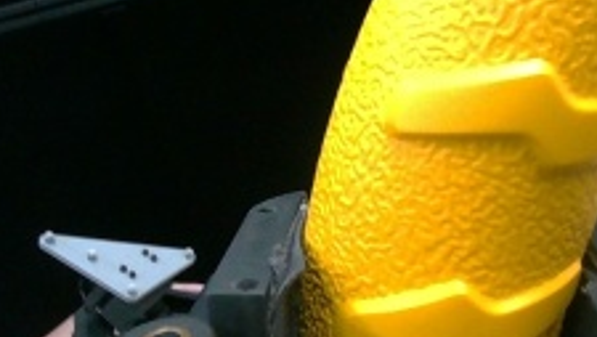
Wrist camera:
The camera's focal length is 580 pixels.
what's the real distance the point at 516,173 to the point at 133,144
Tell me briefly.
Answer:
About 48.4 in.
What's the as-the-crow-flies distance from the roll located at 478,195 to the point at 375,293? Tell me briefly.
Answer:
Straight line: 0.8 in.
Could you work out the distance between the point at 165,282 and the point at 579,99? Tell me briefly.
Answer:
About 14.5 in apart.
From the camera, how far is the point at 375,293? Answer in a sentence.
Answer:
The depth is 3.0 in.
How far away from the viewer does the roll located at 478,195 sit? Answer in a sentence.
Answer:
It's roughly 2.7 in from the lens.
